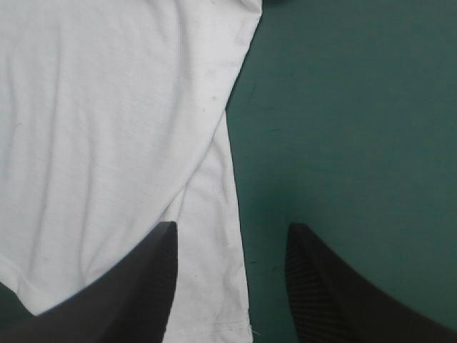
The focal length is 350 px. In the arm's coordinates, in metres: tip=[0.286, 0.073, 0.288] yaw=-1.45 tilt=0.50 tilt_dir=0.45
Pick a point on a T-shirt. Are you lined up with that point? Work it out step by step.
T-shirt: at (116, 87)
Spot straight below the gripper: (266, 215)
Gap right in the picture ≈ -0.148 m
Gap up in the picture ≈ 0.122 m
Picture right, in the arm's axes = (cos(yaw), sin(yaw)) = (cos(-1.45), sin(-1.45)) = (0.121, -0.993)
Picture up, in the arm's axes = (-sin(yaw), cos(yaw)) = (0.993, 0.121)
Move = gap right * picture right + gap up * picture up = -0.148 * (0.121, -0.993) + 0.122 * (0.993, 0.121) = (0.103, 0.162) m
Target = tip + move = (0.286, 0.073) + (0.103, 0.162) = (0.389, 0.235) m
Distance to move = sqrt(0.103^2 + 0.162^2) = 0.192 m
Lined up (within 0.02 m)? 0.192 >= 0.02, so no
